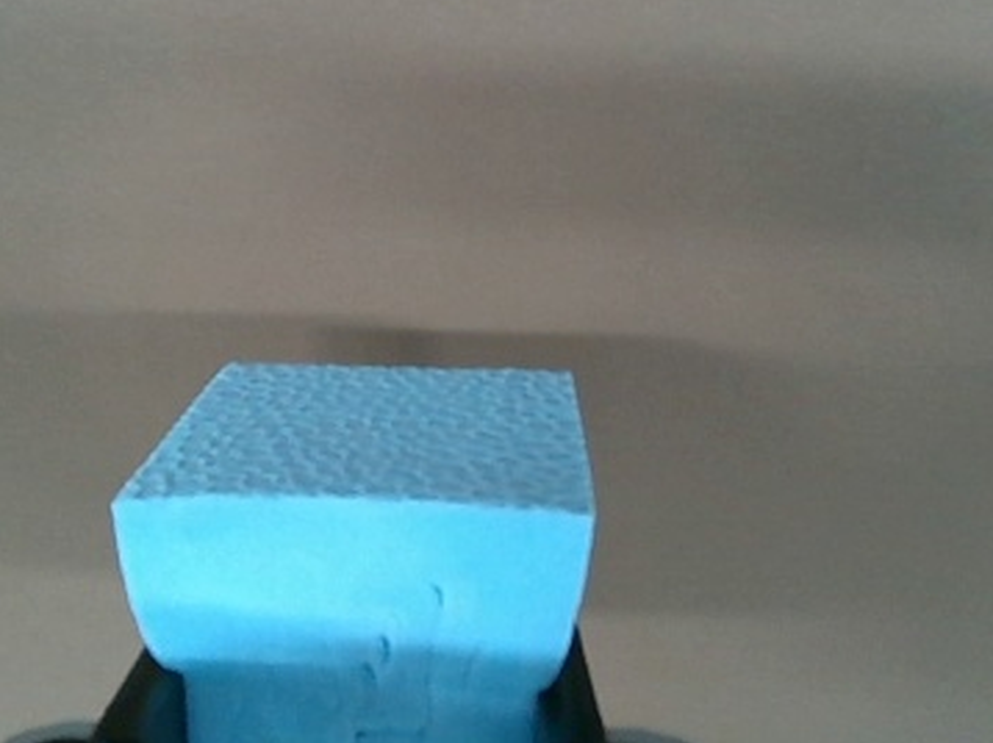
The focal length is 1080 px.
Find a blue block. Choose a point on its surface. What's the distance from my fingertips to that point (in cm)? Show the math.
Where the fingertips would meet: at (374, 677), depth ≈ 16.4 cm
Blue block: at (356, 544), depth ≈ 13.2 cm
Forward = object depth − fingertip depth = 13.2 − 16.4 = -3.2 cm
Right of the fingertips ≈ 0.0 cm
Down from the fingertips ≈ -2.8 cm
Straight-line distance = √(forward² + right² + down²) = √((-3.2)² + 0.0² + (-2.8)²) = 4.3 cm
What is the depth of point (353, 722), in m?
0.14
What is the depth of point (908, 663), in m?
0.26
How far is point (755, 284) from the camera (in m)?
0.22
